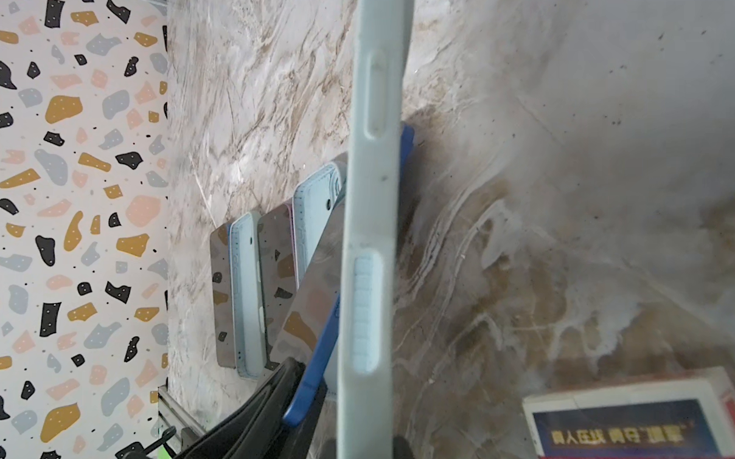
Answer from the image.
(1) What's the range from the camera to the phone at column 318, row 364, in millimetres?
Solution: Its depth is about 162 mm.
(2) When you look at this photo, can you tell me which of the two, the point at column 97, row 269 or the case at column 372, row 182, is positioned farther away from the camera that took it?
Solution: the point at column 97, row 269
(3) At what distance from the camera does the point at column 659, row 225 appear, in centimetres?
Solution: That's 13.5 cm.
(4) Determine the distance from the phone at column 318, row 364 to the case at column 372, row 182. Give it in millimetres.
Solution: Approximately 102 mm.
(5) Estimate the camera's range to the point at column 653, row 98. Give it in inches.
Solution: The point at column 653, row 98 sits about 5.4 in away.
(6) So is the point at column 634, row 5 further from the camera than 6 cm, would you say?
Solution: yes
